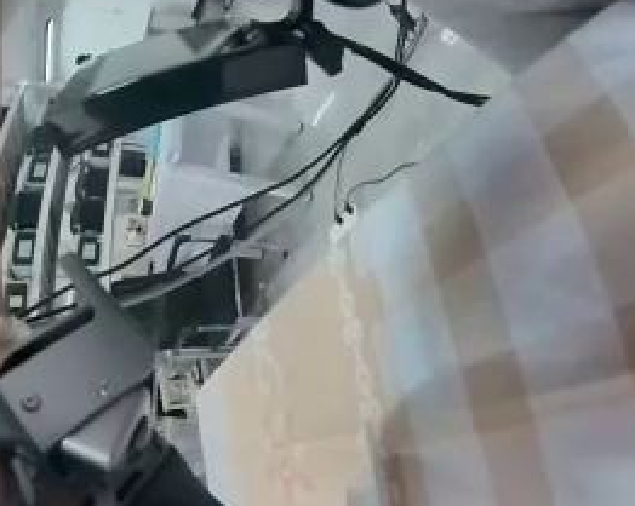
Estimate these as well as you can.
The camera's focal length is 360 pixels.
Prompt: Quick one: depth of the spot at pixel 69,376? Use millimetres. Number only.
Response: 104

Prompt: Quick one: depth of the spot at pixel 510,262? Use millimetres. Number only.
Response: 139

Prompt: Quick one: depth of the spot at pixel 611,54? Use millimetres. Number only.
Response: 113

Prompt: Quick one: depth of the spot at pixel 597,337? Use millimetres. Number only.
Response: 100

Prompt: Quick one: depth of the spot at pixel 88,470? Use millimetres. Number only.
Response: 96

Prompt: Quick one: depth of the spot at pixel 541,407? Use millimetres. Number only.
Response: 112

